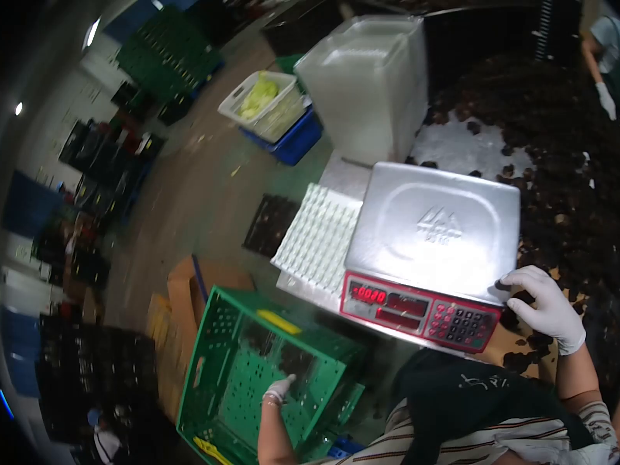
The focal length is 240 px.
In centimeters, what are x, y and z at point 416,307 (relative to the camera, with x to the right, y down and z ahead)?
(17.8, 12.9, 36.2)

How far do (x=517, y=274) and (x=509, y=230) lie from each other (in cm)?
10.1

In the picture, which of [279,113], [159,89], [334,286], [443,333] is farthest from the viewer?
[159,89]

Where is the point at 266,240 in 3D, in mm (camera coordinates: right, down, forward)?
(-223, 39, 1203)

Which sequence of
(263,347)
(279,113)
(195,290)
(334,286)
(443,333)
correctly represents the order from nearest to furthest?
(443,333)
(334,286)
(263,347)
(195,290)
(279,113)

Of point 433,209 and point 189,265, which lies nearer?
point 433,209

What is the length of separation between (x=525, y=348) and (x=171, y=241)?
223.7cm

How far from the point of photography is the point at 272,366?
627 mm

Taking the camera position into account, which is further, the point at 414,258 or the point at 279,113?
the point at 279,113

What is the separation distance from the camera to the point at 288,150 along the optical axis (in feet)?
4.62

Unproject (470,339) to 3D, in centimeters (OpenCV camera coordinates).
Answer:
(27.4, 18.7, 31.2)

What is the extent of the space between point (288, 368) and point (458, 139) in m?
0.74

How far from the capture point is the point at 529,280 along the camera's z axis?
19.8cm

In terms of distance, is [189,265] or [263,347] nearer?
[263,347]

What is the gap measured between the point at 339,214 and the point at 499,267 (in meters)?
0.35

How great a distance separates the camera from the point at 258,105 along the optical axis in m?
1.28

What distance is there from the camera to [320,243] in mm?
542

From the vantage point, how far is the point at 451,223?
0.34 meters

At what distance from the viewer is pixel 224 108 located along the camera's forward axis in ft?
4.42

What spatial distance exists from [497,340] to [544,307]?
7.57 inches

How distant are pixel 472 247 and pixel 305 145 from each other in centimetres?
131.9

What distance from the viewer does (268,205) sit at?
50.31 inches

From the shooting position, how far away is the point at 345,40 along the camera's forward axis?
1.190 ft
